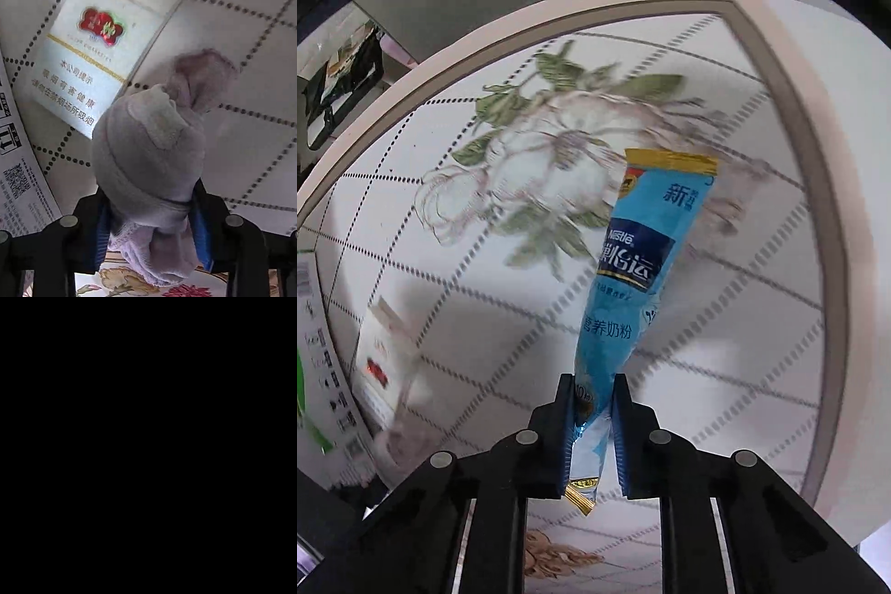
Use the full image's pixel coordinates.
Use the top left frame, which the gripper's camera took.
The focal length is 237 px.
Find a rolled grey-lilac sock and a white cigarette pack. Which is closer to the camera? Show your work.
Rolled grey-lilac sock: at (155, 145), depth ≈ 8.8 cm
White cigarette pack: at (101, 37), depth ≈ 11.9 cm
Compare the depths: 8.8 < 11.9
Closer to the camera: rolled grey-lilac sock
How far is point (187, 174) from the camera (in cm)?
9.0
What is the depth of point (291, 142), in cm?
11.7
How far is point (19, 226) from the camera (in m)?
0.102
